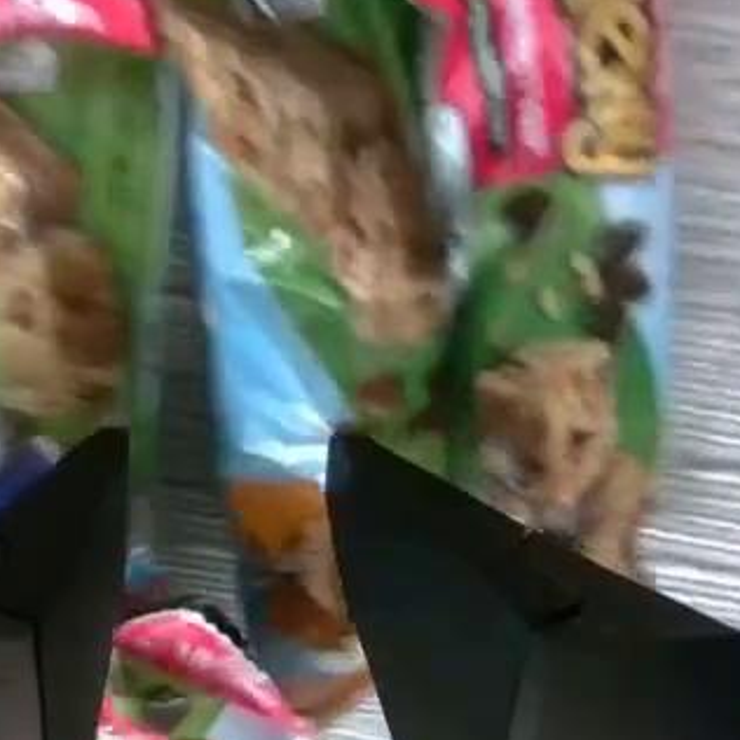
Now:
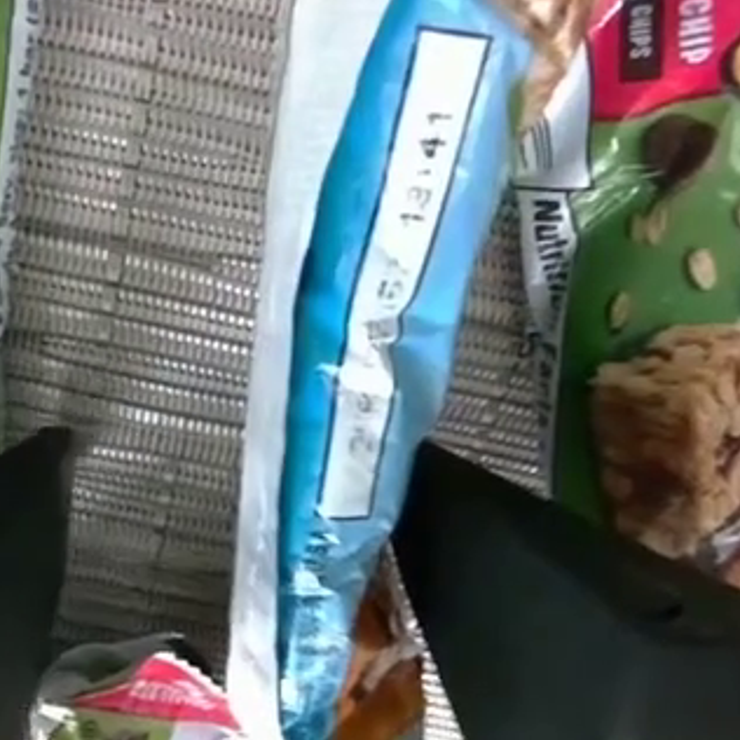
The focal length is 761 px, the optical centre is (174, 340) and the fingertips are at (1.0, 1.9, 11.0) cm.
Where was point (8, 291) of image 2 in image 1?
[164, 344]
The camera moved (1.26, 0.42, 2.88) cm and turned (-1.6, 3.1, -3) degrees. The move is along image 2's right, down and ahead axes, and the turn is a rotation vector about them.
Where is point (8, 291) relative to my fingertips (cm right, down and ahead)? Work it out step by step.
In image 1: (164, 344)
Lens distortion: small
With the camera's turn undone = (164, 344) rotated by (1.6, -3.1, 3) degrees = (123, 321)
Shift in x = 123 - 8 = 115 px
Pixels from centre = 123 - 174 = -51 px
Depth = (focal length × move right - pixels from centre × move ahead) / shift = (761 × 1.26 - (-51) × 2.88) / 115 = (958.86 - (-146.88)) / 115 = 1105.74 / 115 = 9.6 cm
Right of the camera = (x - centre x) × depth / focal length = (8 - 174) × 9.6 / 761 = -2.1 cm
Down from the camera = (y - centre y) × depth / focal length = (291 - 340) × 9.6 / 761 = -0.6 cm
From the fingertips = (right, down, depth) - fingertips = (-2.1, -0.6, 9.6) - (1.0, 1.9, 11.0) = (-3.1, -2.5, -1.4) cm
Would closing now pinch that exact spot? no
